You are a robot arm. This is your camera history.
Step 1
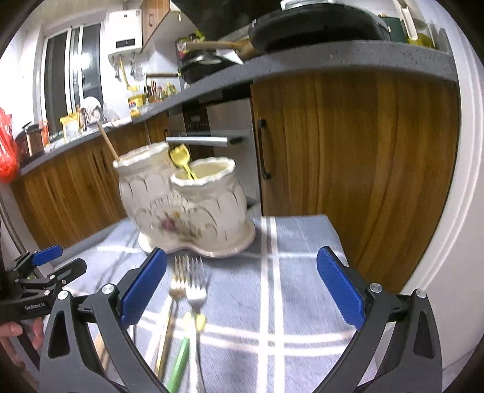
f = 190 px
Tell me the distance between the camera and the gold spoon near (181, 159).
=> Roughly 235 millimetres.
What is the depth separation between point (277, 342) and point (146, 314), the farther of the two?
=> It's 37 millimetres farther away.
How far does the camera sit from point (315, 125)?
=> Maybe 312 millimetres.
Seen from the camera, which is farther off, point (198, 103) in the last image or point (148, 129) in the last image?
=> It would be point (148, 129) in the last image.
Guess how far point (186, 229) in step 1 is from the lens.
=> It's roughly 222 millimetres from the lens.
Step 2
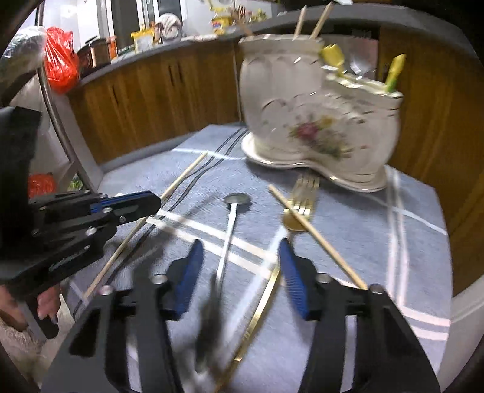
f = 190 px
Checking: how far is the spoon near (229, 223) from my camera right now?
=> Somewhere near 171 millimetres.
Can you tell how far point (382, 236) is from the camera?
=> The depth is 140 millimetres.
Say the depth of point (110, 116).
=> 965 millimetres from the camera.
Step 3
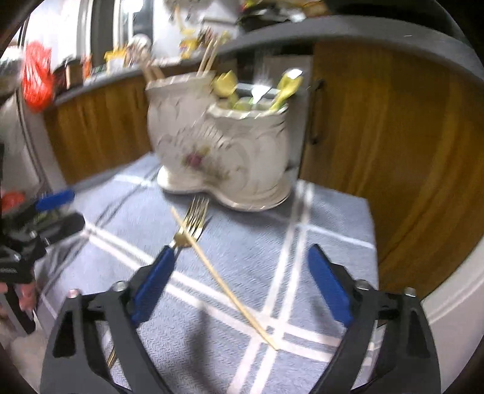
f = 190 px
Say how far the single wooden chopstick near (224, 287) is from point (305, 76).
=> It's about 427 millimetres.
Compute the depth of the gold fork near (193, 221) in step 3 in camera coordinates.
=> Depth: 207 millimetres.
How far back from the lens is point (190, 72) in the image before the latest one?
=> It's roughly 980 millimetres from the lens.
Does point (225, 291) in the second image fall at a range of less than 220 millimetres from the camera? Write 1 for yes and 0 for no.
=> 1
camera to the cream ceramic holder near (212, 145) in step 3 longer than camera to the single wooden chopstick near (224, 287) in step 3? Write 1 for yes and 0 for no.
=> 1
